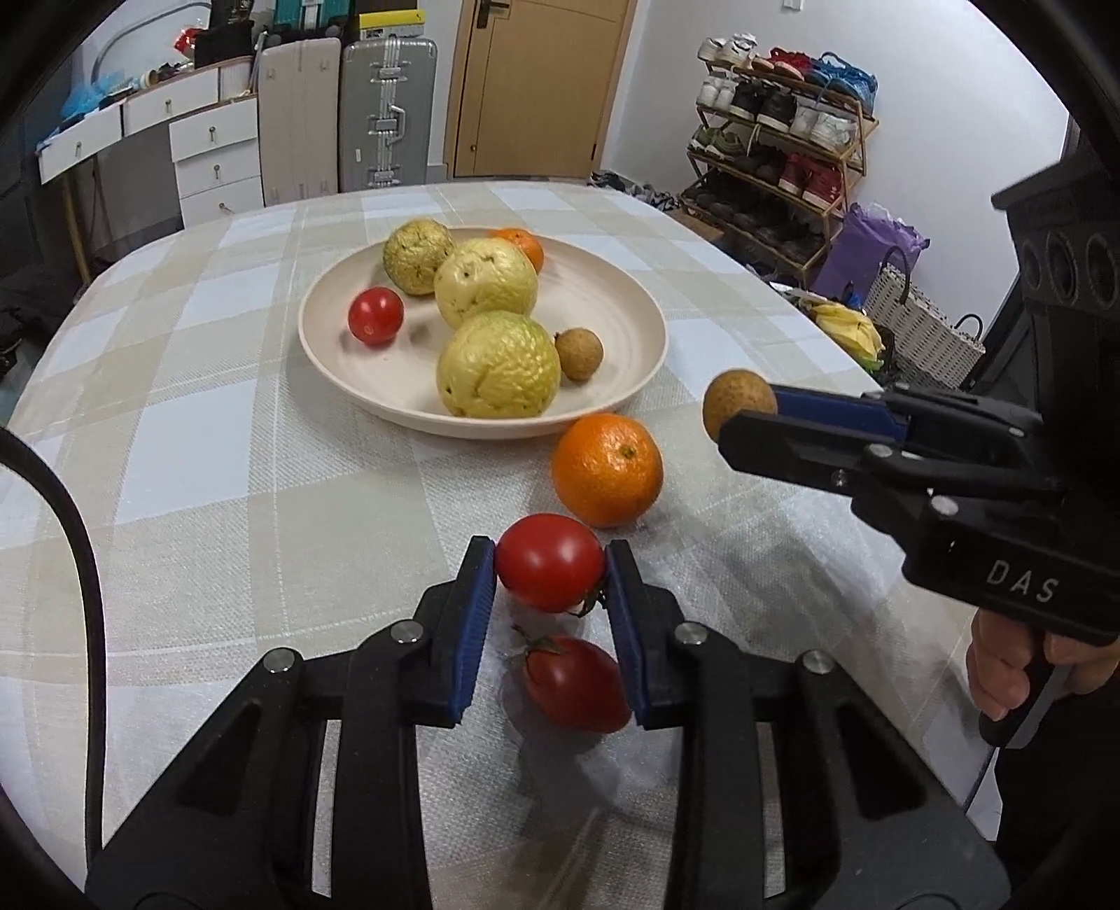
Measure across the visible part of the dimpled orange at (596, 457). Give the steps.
True size: about 4.1 cm
Edges: (568, 429), (647, 509)
Size in pixels = sqrt((647 - 568)^2 + (509 - 429)^2) = 112 px
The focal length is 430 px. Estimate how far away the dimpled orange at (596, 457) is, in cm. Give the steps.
Distance from the camera = focal length * true size / size in pixels = 430 * 4.1 / 112 = 15.7 cm
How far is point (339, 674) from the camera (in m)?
0.07
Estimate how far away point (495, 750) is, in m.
0.12
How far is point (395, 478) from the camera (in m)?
0.19
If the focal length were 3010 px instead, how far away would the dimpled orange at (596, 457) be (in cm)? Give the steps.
Distance from the camera = focal length * true size / size in pixels = 3010 * 4.1 / 112 = 110.2 cm
